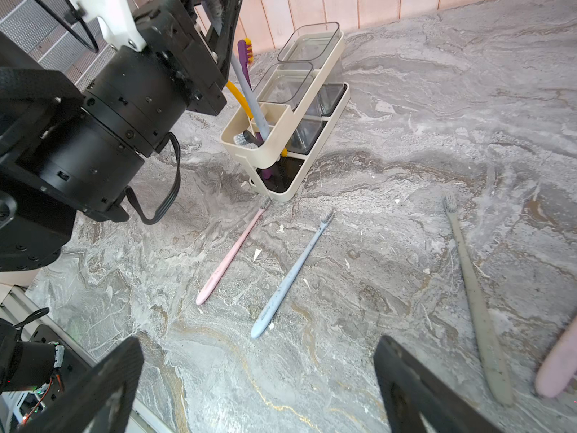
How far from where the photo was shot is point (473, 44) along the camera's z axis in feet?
1.342

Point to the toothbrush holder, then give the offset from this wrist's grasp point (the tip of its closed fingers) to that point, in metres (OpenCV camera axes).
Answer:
(253, 153), offset (-0.035, -0.123, 0.205)

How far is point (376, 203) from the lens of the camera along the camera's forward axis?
1.113 feet

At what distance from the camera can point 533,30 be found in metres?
0.385

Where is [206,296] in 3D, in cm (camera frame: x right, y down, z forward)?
(-12.4, 11.0, 34.8)

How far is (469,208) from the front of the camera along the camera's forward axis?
303mm

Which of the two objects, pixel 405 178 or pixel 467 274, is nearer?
pixel 467 274

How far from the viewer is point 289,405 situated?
26.3cm

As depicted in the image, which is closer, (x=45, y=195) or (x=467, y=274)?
(x=45, y=195)

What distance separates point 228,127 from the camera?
1.092 ft

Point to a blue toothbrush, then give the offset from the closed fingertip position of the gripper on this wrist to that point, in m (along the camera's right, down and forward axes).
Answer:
(293, 273), offset (0.014, 0.020, 0.227)

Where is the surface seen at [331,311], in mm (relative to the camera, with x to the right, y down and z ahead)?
(48, 104, 295)

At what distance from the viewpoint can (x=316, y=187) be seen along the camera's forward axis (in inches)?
15.02

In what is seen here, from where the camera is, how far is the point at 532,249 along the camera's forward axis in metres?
0.270

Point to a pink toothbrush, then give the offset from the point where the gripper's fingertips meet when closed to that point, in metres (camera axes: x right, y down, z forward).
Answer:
(232, 251), offset (-0.078, 0.001, 0.274)

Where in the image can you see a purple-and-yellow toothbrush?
(245, 52)

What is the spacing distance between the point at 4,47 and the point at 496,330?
40.6 cm

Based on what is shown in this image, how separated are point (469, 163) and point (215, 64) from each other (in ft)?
1.042

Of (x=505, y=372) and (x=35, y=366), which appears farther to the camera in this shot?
(x=35, y=366)

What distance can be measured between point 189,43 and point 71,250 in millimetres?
609

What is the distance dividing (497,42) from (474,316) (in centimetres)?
38.2

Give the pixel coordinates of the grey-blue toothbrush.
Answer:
(254, 101)
